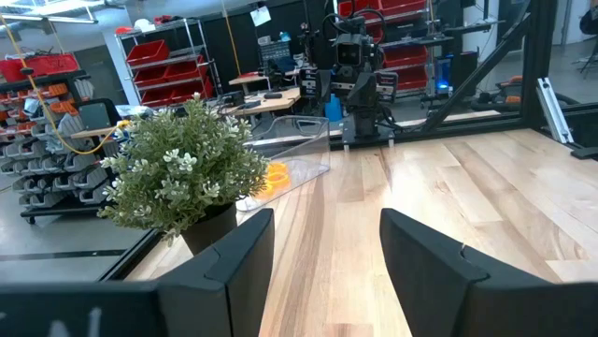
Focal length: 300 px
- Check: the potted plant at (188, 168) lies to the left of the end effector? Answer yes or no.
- yes
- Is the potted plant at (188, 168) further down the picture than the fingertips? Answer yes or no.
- No.
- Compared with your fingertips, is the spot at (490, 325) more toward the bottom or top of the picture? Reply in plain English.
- The spot at (490, 325) is nearer the bottom of the picture than the fingertips.
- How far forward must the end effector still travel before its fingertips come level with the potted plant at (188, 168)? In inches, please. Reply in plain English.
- Looking down the gripper's axis, the fingertips are behind the potted plant at (188, 168) by 7.7 inches.
